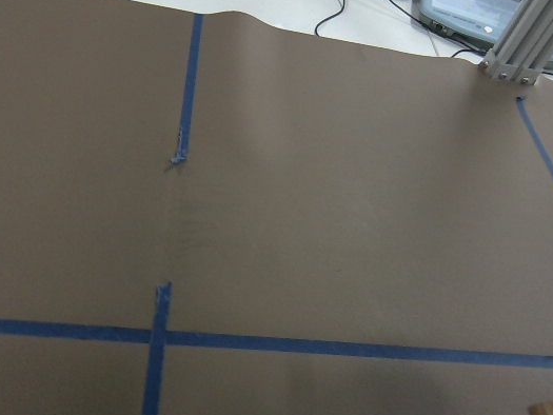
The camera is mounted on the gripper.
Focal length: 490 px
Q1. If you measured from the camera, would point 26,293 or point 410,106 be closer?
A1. Point 26,293.

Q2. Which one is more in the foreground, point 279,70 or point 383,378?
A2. Point 383,378.

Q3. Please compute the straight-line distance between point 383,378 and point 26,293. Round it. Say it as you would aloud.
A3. Twenty-five centimetres.

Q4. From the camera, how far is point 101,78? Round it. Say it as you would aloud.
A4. Forty-seven centimetres.

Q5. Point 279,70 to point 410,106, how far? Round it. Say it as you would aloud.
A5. Fifteen centimetres.

